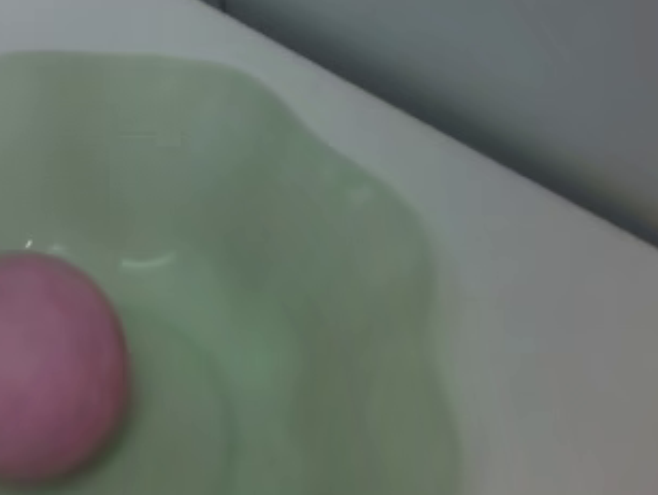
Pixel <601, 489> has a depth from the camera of 38.5 cm.
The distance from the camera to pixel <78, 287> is 36.6 cm.
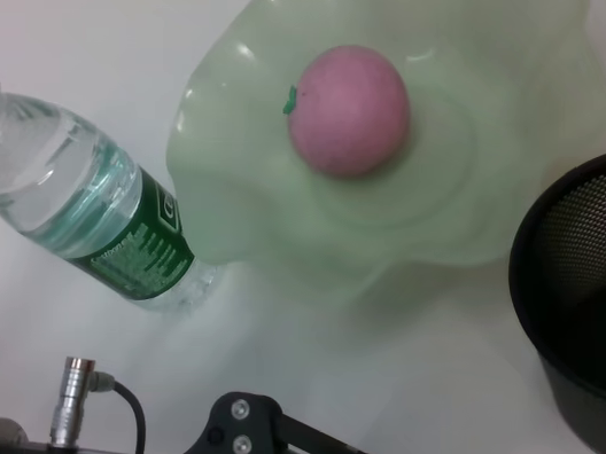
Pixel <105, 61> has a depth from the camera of 52.8 cm.
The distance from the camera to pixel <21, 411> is 40.1 cm.
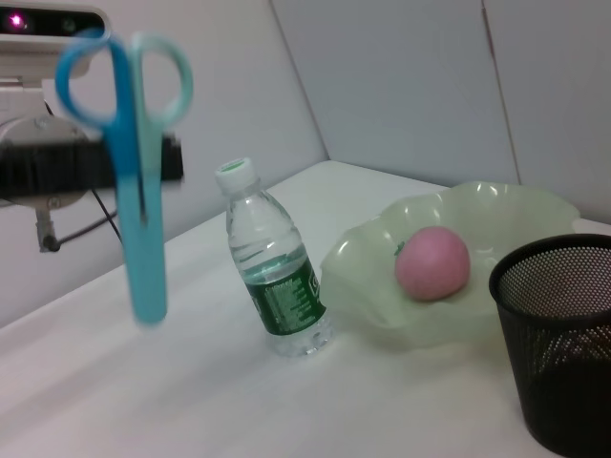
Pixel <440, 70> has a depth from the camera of 63.6 cm.
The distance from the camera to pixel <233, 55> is 87.3 cm.
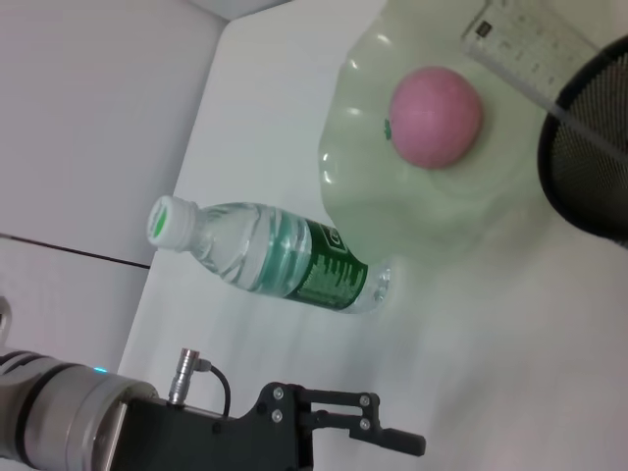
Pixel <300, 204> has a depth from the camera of 56.4 cm.
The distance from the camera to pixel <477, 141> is 40.7 cm.
